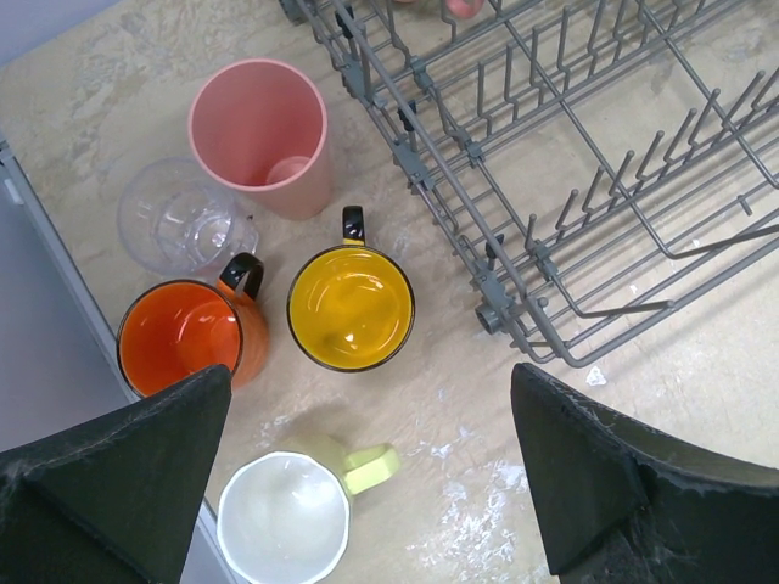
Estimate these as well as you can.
Operator: On which side, left or right, of the fingers is the yellow mug @ (349, 303)?
A) left
B) right
Robot: A
Operator: Follow the gripper's pointing line: does it get within 1.6 in of the pink cup @ (258, 118)?
A) Yes
B) No
Robot: B
Operator: The orange cup @ (188, 325) sideways from the fingers: how far?
A) right: 7 in
B) left: 7 in
Robot: B
Operator: Estimate how much forward motion is left before the fingertips draw even with the yellow mug @ (349, 303).
A) 4 in
B) 7 in
Robot: B
Operator: How far is the orange cup @ (188, 325) beyond where the jaws currently end, along the gripper axis?
A) 14 in
B) 7 in
Robot: B
Operator: I need the approach-axis distance from the fingertips to the pink cup @ (258, 118).
A) 10 in
B) 17 in
Robot: A
